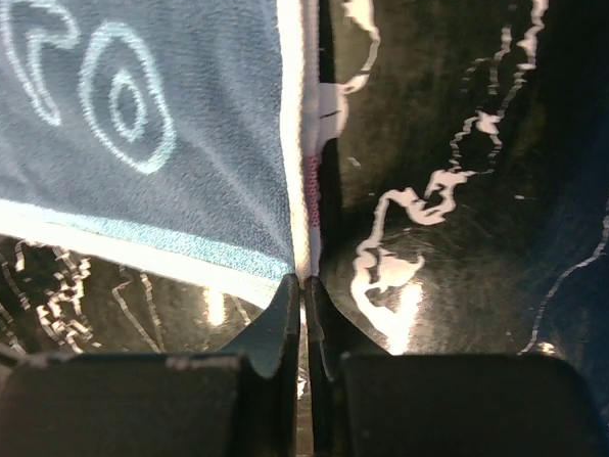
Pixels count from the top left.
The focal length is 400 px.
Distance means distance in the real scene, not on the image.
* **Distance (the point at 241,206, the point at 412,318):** 0.08 metres.
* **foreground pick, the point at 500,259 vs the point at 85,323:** The point at 500,259.
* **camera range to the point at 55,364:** 0.03 metres.
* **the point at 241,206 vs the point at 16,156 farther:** The point at 16,156.
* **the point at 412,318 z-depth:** 0.15 metres.
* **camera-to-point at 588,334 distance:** 0.13 metres.
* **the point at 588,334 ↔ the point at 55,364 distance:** 0.15 metres.
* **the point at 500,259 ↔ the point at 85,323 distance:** 0.25 metres.
